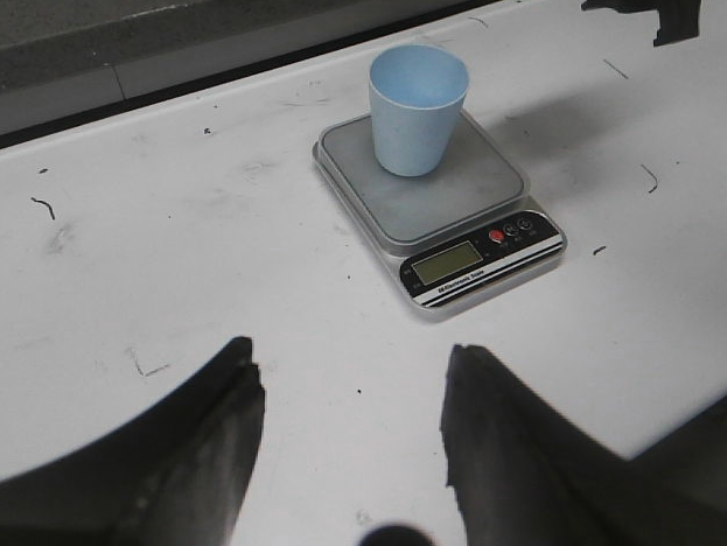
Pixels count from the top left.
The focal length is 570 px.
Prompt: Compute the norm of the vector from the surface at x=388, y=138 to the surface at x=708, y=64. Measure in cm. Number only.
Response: 44.2

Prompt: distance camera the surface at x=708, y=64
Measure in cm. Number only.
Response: 64.0

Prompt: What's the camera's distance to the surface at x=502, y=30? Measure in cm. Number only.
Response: 66.5

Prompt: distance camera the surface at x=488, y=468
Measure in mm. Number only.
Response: 98

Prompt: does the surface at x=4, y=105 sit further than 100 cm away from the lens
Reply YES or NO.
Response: NO.

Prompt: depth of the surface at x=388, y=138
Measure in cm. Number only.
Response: 43.7

